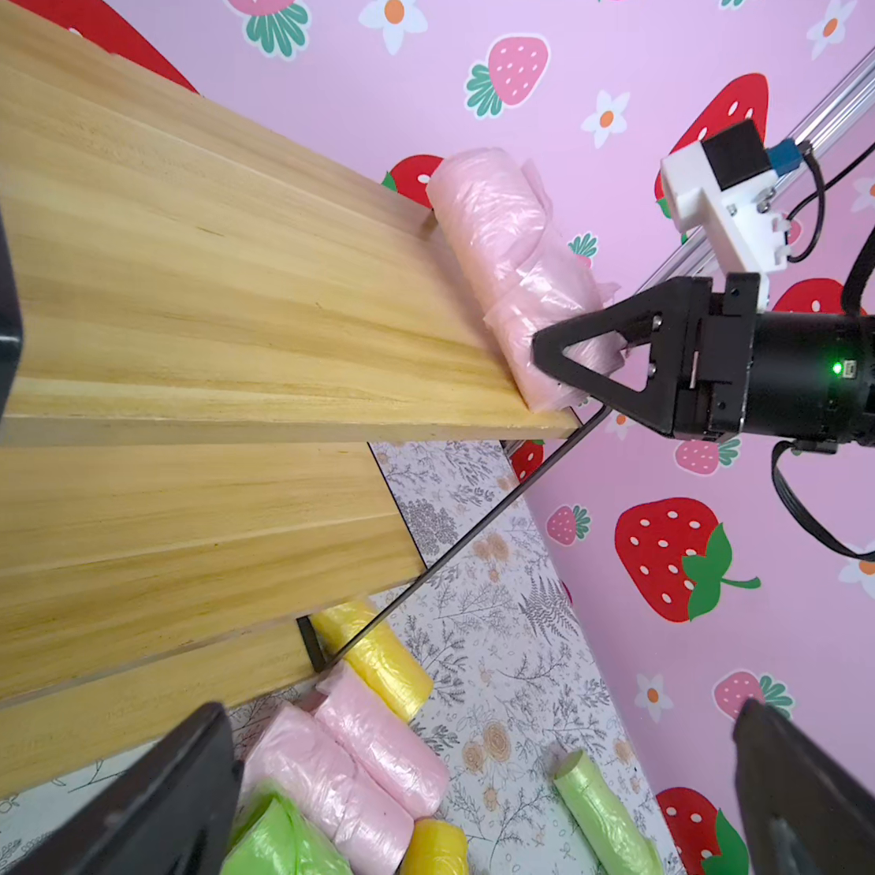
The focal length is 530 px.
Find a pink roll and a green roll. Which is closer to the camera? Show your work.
Pink roll: pixel (352, 713), depth ≈ 45.6 cm
Green roll: pixel (589, 786), depth ≈ 57.0 cm
Depths: 45.6 < 57.0
Closer to the camera: pink roll
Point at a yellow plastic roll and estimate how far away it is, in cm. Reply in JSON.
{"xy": [379, 657], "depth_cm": 50.1}
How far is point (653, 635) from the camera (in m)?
0.777
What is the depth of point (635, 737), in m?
0.771
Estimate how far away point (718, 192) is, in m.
0.247
